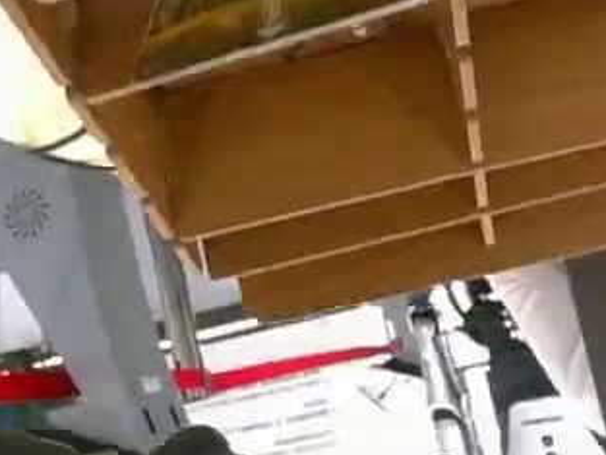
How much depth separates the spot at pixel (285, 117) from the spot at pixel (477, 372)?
2074mm
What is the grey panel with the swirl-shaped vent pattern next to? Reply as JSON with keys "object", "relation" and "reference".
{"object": "grey panel with swirl vent pattern", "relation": "next to", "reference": "wooden compartment unit"}
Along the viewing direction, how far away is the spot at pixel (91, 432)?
1475mm
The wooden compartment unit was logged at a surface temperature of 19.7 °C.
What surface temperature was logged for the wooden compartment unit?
19.7 °C
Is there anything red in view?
Yes, there's a long red strip running across the lower part of the scene.
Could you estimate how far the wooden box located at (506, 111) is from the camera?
270mm
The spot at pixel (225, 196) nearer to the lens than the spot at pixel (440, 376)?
Yes
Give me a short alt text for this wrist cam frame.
Tilted view of wooden compartments in a workspace
